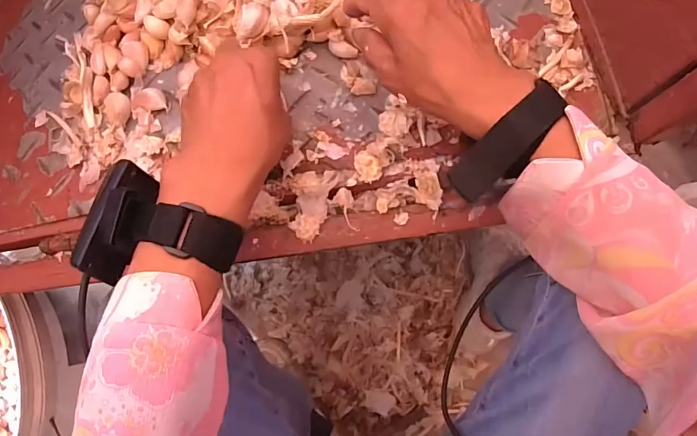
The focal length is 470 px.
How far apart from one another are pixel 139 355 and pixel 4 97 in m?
0.35

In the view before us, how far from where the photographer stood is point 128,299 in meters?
0.21

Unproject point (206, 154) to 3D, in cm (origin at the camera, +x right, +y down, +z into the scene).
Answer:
(-7.6, -3.4, 24.5)

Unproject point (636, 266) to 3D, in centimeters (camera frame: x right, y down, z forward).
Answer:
(16.0, 2.5, 22.5)

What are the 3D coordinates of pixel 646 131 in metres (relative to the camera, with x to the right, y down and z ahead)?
(0.229, -0.067, 0.303)

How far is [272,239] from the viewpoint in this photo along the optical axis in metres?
0.34

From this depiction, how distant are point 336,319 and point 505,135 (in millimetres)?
495

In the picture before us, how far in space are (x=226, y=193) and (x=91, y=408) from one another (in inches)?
5.21

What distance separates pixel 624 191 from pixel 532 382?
0.566 ft

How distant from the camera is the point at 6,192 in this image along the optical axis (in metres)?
0.35

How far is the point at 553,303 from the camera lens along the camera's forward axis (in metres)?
0.32

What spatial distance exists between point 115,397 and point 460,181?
0.21 metres

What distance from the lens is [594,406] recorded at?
286 mm

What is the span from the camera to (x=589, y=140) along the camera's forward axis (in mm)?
230

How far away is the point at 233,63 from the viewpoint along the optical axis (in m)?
0.27

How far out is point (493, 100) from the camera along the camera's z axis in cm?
24.7

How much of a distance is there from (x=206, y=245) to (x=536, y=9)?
13.83 inches

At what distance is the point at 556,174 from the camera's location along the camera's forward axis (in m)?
0.24
